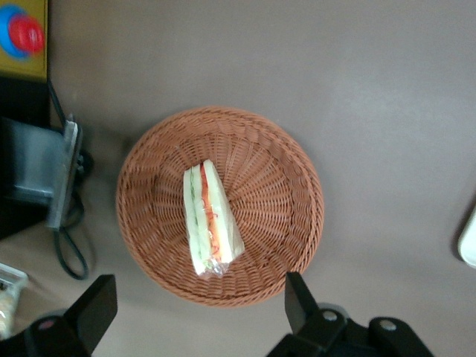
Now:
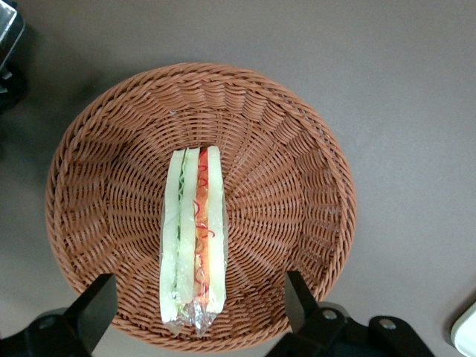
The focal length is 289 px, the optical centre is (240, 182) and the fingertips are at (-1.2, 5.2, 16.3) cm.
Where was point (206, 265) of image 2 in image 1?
[215, 235]
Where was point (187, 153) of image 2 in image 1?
[192, 170]
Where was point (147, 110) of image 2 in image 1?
[160, 150]
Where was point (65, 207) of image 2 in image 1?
[131, 226]
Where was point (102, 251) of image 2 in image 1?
[163, 251]
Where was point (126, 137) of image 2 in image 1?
[155, 172]
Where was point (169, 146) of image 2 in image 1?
[182, 168]
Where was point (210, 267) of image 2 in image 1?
[218, 235]
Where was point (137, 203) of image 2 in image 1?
[175, 213]
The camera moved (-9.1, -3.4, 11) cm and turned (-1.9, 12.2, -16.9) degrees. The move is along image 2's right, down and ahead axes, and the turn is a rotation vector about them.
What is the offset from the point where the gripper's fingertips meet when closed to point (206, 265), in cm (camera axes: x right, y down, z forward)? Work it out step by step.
Same point in image 1: (215, 235)
Lens distortion: small
Corrected for the turn = (215, 235) rotated by (1.9, -12.2, 16.9) degrees = (138, 208)
Disparity in x = 138 - 206 = -68 px
Pixels from centre = 138 - 240 = -102 px
Depth = (focal length * move right - pixels from centre * move ahead) / disparity = (289 * (-9.1) - (-102) * 11) / (-68) = (-2629.9 - (-1122)) / (-68) = -1507.9 / (-68) = 22.2 cm
Right of the camera = (x - centre x) * depth / focal length = (206 - 240) * 22.2 / 289 = -2.6 cm
Down from the camera = (y - centre y) * depth / focal length = (265 - 182) * 22.2 / 289 = 6.4 cm
Offset = (right, down, depth) - fingertips = (-2.6, 6.4, 22.2) - (-1.2, 5.2, 16.3) = (-1.4, 1.2, 5.9) cm
Between the fingers? no
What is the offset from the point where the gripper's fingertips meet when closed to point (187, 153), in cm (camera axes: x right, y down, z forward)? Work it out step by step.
Same point in image 1: (192, 170)
Lens distortion: small
Corrected for the turn = (192, 170) rotated by (1.9, -12.2, 16.9) degrees = (134, 136)
Disparity in x = 134 - 187 = -53 px
Pixels from centre = 134 - 240 = -106 px
Depth = (focal length * move right - pixels from centre * move ahead) / disparity = (289 * (-9.1) - (-106) * 11) / (-53) = (-2629.9 - (-1166)) / (-53) = -1463.9 / (-53) = 27.6 cm
Right of the camera = (x - centre x) * depth / focal length = (187 - 240) * 27.6 / 289 = -5.1 cm
Down from the camera = (y - centre y) * depth / focal length = (153 - 182) * 27.6 / 289 = -2.8 cm
Offset = (right, down, depth) - fingertips = (-5.1, -2.8, 27.6) - (-1.2, 5.2, 16.3) = (-3.9, -8.0, 11.3) cm
Between the fingers? no
